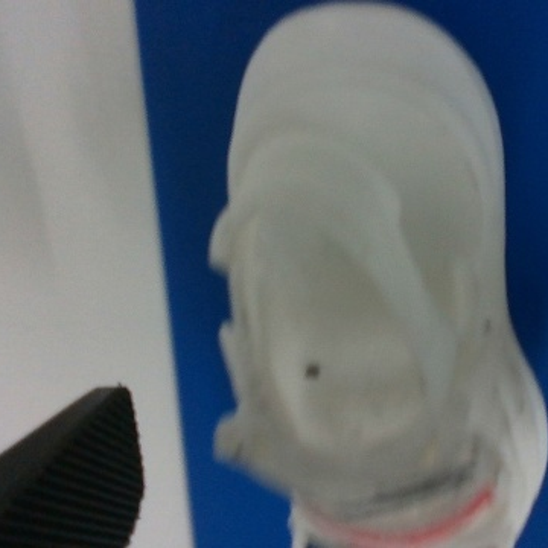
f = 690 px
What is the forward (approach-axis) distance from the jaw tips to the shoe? 1.7 centimetres.
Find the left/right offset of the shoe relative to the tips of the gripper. 0.3 centimetres left.
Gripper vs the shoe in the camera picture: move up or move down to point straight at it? Up.
